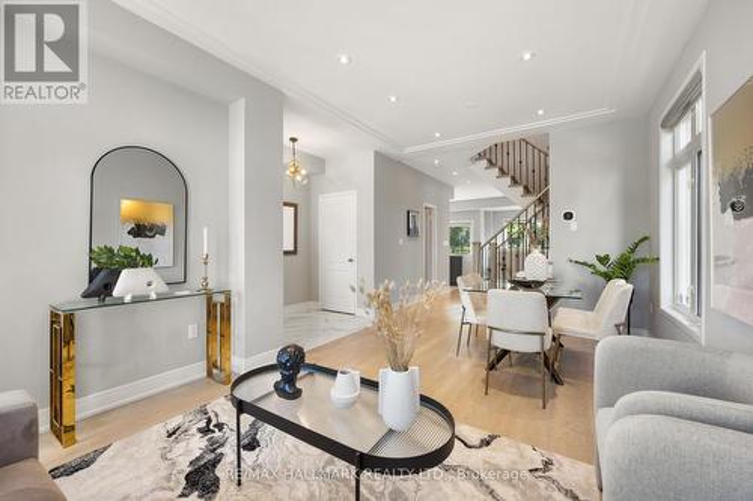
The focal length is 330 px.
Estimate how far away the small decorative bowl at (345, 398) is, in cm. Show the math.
Endpoints: (330, 398), (357, 400)
Physical size: about 12.5 cm
Apparent size = sqrt((357 - 330)^2 + (400 - 398)^2) = 27 px
Distance = focal length * physical size / apparent size = 330 * 12.5 / 27 = 152.8 cm
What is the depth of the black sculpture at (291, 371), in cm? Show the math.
Endpoints: (292, 343), (287, 399)
Physical size: about 28.5 cm
Apparent size = sqrt((292 - 287)^2 + (399 - 343)^2) = 56 px
Distance = focal length * physical size / apparent size = 330 * 28.5 / 56 = 167.9 cm
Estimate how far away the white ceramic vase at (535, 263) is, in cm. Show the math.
Endpoints: (538, 247), (538, 280)
Physical size: about 35.6 cm
Apparent size = 280 - 247 = 33 px
Distance = focal length * physical size / apparent size = 330 * 35.6 / 33 = 356.0 cm
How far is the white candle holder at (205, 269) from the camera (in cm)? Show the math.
Endpoints: (205, 252), (204, 290)
Physical size: about 33.6 cm
Apparent size = sqrt((205 - 204)^2 + (290 - 252)^2) = 38 px
Distance = focal length * physical size / apparent size = 330 * 33.6 / 38 = 291.8 cm
